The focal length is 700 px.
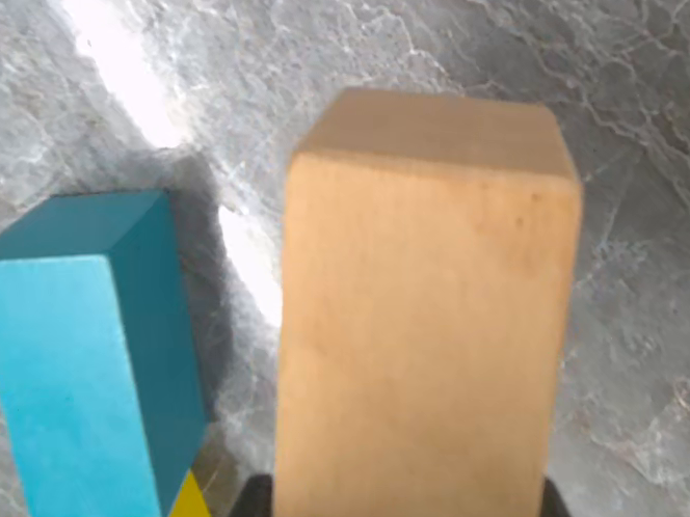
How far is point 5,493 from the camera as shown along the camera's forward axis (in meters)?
0.17

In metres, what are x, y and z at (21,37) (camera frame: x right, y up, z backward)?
(-0.059, 0.038, -0.127)

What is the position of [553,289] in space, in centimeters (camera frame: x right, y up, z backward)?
(2.1, -0.2, -7.1)

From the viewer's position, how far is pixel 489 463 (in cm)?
7.9

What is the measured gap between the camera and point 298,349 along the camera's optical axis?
7.7 centimetres

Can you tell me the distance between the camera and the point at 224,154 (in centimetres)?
13.3

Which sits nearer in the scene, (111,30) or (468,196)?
(468,196)

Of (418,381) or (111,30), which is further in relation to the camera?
(111,30)

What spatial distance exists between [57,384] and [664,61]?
11.6cm

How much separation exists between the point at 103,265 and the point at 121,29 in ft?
0.13

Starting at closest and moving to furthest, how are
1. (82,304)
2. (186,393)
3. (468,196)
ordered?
(468,196) < (82,304) < (186,393)

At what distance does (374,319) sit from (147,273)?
0.07 m

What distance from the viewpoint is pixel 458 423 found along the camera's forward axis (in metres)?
0.08

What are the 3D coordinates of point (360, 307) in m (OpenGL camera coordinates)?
(0.002, -0.004, -0.074)

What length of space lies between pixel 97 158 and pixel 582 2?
9.4cm

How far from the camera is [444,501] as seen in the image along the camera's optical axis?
82mm

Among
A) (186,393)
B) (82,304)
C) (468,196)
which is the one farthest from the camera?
(186,393)

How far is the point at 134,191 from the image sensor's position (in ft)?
0.45

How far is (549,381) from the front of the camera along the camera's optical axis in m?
0.07

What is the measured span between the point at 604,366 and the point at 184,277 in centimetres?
8.5

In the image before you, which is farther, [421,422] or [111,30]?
[111,30]

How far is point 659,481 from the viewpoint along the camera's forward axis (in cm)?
15.3

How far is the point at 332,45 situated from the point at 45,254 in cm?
5.7
